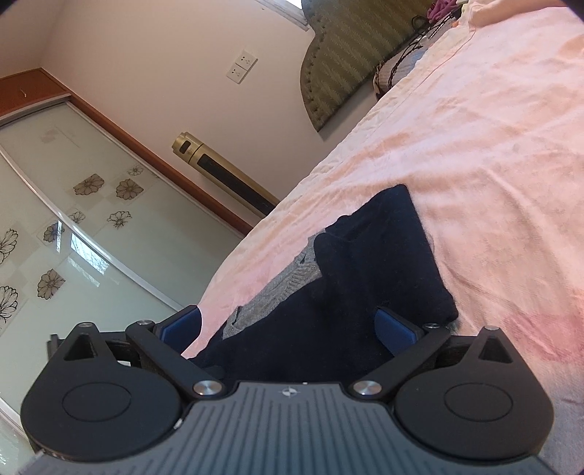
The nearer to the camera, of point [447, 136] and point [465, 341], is point [465, 341].
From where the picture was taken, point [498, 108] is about 0.150 m away.
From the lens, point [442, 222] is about 0.161 m away.
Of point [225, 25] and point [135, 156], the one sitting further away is point [135, 156].
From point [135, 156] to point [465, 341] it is 1.769 m.
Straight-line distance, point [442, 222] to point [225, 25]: 1.457 m.
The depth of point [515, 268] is 0.093 m.
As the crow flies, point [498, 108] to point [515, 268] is 0.150 m.
